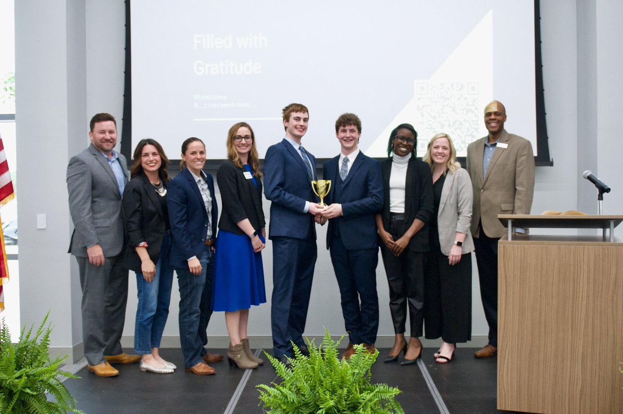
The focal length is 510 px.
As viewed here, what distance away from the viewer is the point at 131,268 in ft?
10.8

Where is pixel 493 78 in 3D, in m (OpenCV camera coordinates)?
(1.47, -1.04, 4.10)

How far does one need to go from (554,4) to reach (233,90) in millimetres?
2718

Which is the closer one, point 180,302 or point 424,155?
point 180,302

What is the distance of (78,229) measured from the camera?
3.29 meters

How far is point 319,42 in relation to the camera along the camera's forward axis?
4.17 metres

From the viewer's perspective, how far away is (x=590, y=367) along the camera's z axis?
2309mm

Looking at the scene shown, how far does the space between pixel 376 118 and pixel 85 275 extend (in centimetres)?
247

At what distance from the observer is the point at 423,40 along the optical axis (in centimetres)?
412

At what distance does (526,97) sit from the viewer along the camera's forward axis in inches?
159

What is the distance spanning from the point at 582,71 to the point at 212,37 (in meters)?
3.01

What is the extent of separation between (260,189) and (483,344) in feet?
7.43

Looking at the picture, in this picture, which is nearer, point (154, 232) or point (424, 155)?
point (154, 232)

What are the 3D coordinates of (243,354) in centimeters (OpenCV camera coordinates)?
(-46, 100, 346)

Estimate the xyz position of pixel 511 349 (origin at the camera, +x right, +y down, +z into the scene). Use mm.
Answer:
(954, 682, 2420)

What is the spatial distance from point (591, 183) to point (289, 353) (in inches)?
104

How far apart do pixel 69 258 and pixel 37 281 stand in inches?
12.2

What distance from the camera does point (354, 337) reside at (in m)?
3.54

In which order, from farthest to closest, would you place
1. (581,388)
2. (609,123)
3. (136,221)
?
1. (609,123)
2. (136,221)
3. (581,388)

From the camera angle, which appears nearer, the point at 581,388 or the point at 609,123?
the point at 581,388

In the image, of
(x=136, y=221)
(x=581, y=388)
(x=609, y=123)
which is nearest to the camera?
(x=581, y=388)

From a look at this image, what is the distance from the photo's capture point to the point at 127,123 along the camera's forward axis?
4.20 meters

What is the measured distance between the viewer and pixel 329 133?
417cm
